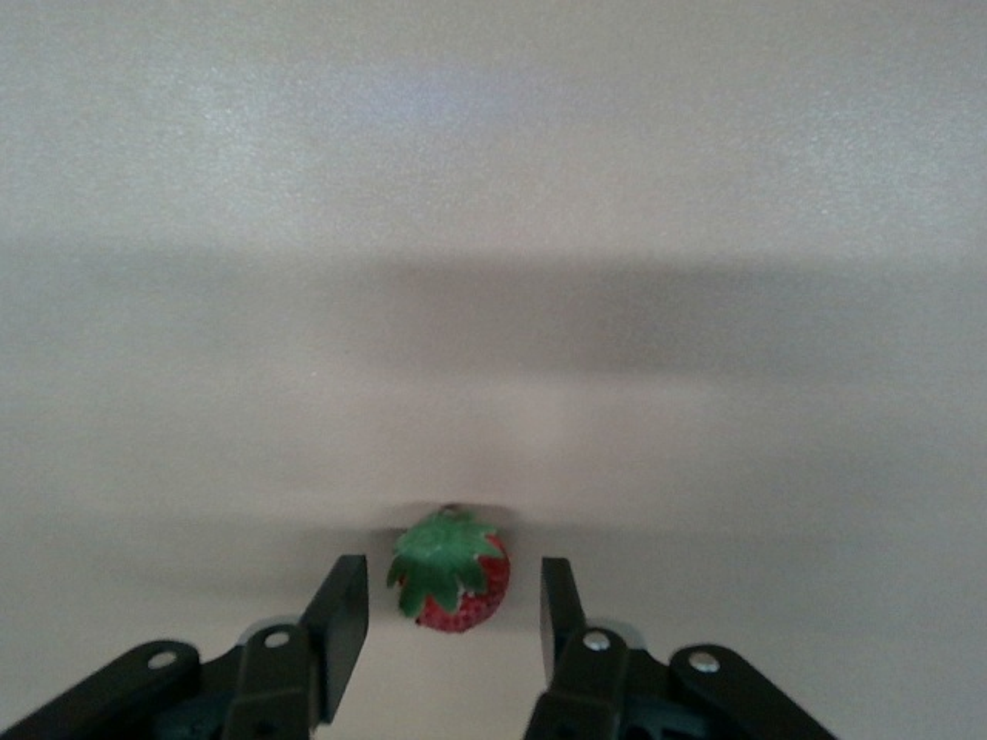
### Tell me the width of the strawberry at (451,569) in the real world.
1 inch

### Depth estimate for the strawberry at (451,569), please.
6 inches

